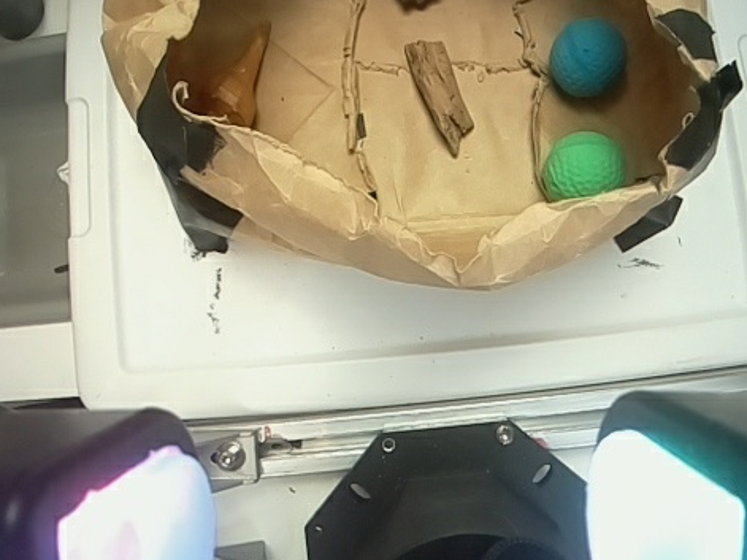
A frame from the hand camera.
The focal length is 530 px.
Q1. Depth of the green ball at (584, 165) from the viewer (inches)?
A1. About 9.9 in from the camera.

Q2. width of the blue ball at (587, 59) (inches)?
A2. Close to 1.5 in.

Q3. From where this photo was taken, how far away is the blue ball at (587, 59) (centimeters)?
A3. 27.1 cm from the camera.

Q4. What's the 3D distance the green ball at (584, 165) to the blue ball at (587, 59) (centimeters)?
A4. About 6.3 cm, straight-line.

